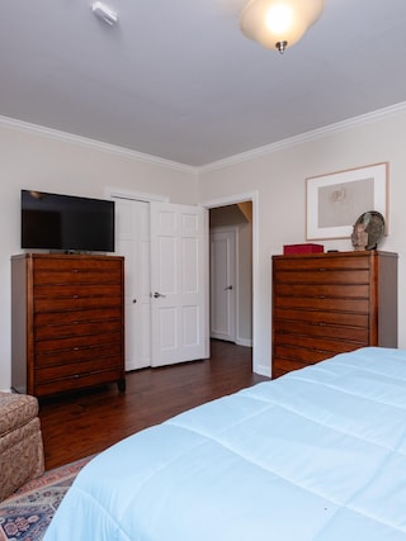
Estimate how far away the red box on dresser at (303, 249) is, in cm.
332.4
